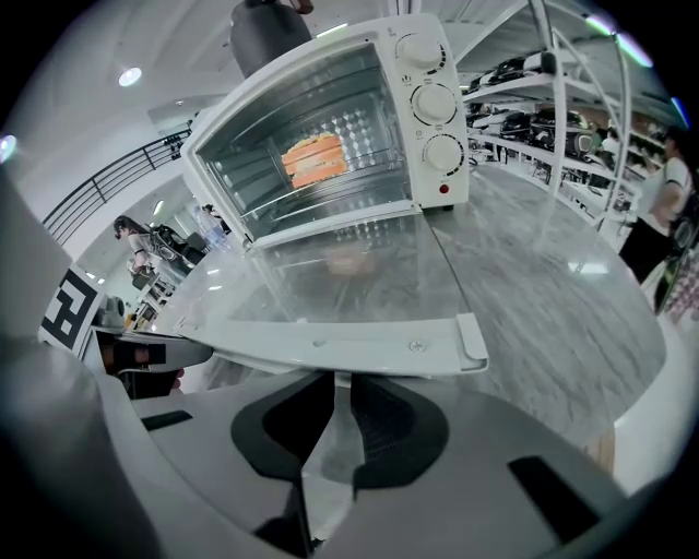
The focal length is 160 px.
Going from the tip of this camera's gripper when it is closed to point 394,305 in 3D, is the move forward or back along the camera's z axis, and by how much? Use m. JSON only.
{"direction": "forward", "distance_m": 0.041}

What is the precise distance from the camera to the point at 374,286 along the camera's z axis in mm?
172

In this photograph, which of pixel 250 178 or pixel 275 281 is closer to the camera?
pixel 275 281

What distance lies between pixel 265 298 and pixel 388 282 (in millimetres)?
170

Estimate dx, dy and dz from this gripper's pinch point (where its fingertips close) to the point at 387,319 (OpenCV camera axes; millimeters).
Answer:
(44, -20, 34)

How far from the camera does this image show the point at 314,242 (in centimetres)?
28.5

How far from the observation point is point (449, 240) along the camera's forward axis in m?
0.182

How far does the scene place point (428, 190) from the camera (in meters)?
0.192

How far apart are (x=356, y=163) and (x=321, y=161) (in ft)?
0.681

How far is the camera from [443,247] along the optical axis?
0.178 meters

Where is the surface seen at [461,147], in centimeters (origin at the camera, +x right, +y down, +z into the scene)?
(13.8, -16.0, 13.9)

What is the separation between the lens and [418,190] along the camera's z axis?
0.647ft

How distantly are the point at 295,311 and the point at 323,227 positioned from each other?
14.9cm

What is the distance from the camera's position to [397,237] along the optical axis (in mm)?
218

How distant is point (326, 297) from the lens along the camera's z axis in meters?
0.185

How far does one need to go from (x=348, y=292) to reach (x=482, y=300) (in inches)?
5.14

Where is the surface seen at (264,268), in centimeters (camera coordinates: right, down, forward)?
(-15.2, -2.6, 28.9)

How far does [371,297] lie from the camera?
0.536 feet

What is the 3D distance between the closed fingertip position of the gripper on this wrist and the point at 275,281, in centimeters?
18.0

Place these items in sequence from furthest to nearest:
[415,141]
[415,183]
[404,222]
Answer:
1. [404,222]
2. [415,183]
3. [415,141]

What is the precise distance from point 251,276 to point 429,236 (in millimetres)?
306

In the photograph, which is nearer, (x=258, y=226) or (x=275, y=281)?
(x=275, y=281)

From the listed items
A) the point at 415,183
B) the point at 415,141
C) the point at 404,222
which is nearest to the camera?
the point at 415,141

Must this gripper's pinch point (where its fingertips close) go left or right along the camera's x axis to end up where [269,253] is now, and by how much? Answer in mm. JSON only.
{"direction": "left", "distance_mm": 155}

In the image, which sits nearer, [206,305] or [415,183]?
[415,183]

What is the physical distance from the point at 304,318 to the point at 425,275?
136 mm

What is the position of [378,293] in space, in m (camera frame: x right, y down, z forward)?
(0.033, 0.011, 0.164)
